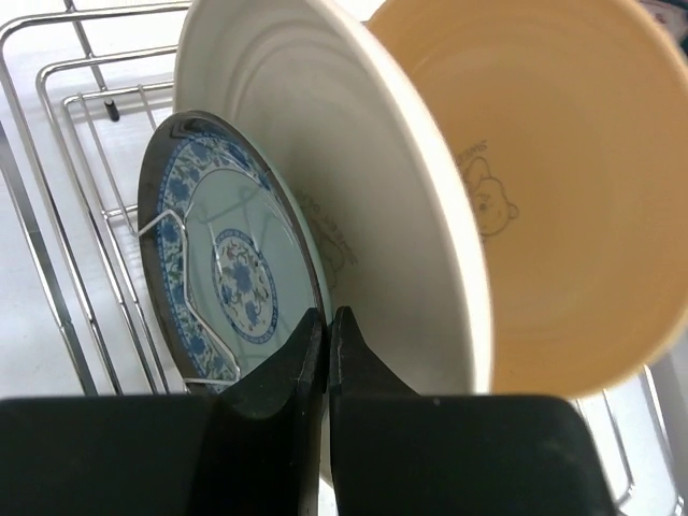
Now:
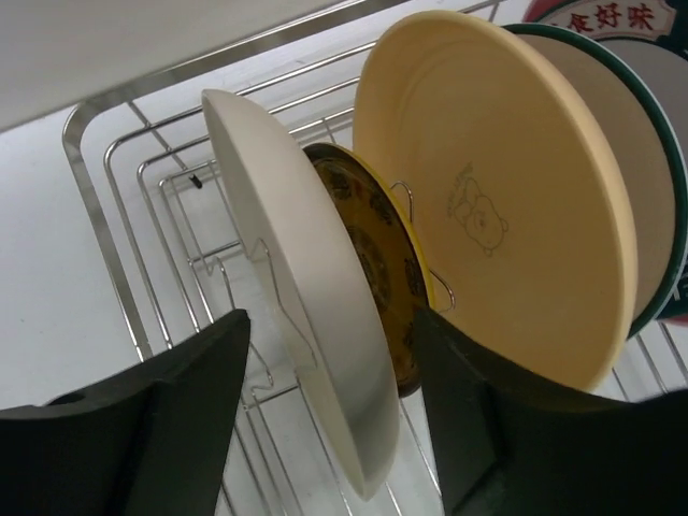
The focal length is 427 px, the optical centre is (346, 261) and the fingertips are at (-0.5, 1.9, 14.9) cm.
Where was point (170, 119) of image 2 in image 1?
[105, 14]
